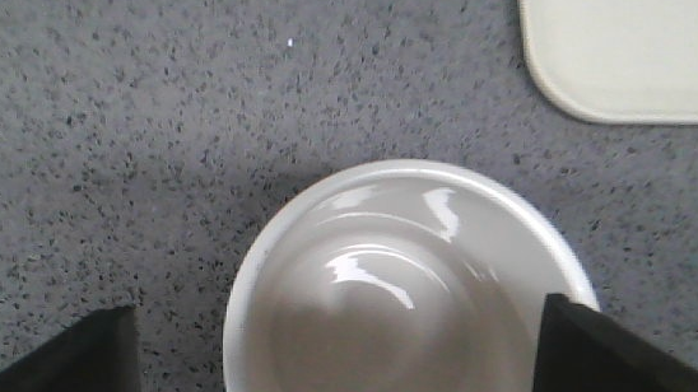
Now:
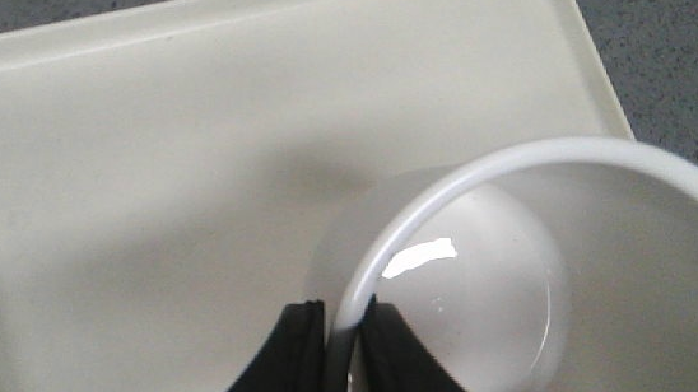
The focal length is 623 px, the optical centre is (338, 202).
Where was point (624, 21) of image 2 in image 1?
out of view
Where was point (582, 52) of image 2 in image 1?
out of view
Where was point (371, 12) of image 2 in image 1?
out of view
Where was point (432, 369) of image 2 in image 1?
on the gripper
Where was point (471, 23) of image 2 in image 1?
out of view
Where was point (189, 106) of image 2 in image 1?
out of view
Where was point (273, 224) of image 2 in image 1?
out of view
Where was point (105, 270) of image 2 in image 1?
out of view
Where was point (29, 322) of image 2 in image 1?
out of view
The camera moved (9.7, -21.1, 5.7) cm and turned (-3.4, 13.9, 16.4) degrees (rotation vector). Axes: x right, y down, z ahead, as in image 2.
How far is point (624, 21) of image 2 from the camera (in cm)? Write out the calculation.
Match in image 1: out of view, so can't triangulate
Depth by eye ≈ 34.0 cm
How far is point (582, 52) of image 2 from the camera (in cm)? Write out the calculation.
Match in image 1: out of view, so can't triangulate
Depth by eye ≈ 31.9 cm
